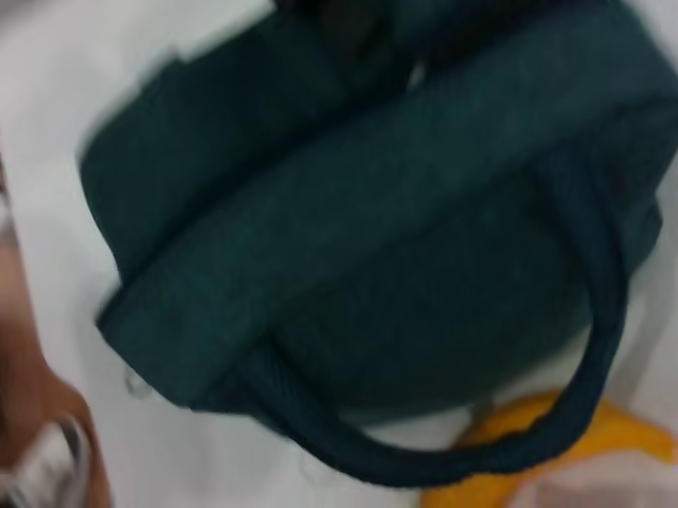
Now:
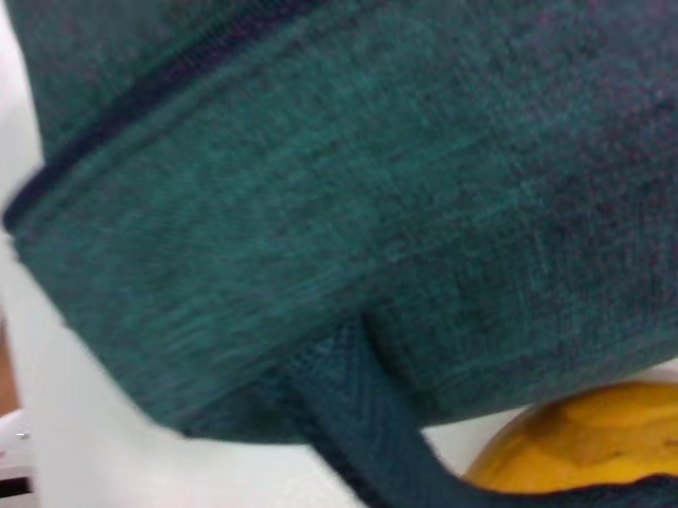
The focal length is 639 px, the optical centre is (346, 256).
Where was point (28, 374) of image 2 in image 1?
[112, 467]
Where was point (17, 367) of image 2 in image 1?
[105, 464]
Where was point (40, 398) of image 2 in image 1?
[122, 484]
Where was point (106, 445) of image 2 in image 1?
out of view
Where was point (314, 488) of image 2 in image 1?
out of view
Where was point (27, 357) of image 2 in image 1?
[111, 455]
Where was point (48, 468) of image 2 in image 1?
out of view
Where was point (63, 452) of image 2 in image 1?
out of view
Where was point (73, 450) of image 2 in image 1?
out of view
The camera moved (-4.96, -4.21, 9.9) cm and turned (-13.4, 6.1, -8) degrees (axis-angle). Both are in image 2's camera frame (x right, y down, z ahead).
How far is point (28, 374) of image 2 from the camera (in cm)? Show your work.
Same point in image 1: (112, 467)
Lens distortion: small
Without the rotation = (112, 467) rotated by (13.4, -6.1, 8) degrees = (26, 278)
Parallax in y = 278 − 374 = -96 px
Pixels from centre = 278 − 256 = 22 px
Depth = (focal length × move down − pixels from centre × move ahead) / parallax = (639 × (-4.21) − 22 × 9.9) / (-96) = (-2690.19 − 217.8) / (-96) = -2907.99 / (-96) = 30.3 cm
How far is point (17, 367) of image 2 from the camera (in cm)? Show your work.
Same point in image 1: (105, 464)
Lens distortion: small
Without the rotation = (105, 464) rotated by (13.4, -6.1, 8) degrees = (19, 274)
Parallax in y = 274 − 367 = -93 px
Pixels from centre = 274 − 256 = 18 px
Depth = (focal length × move down − pixels from centre × move ahead) / parallax = (639 × (-4.21) − 18 × 9.9) / (-93) = (-2690.19 − 178.2) / (-93) = -2868.39 / (-93) = 30.8 cm
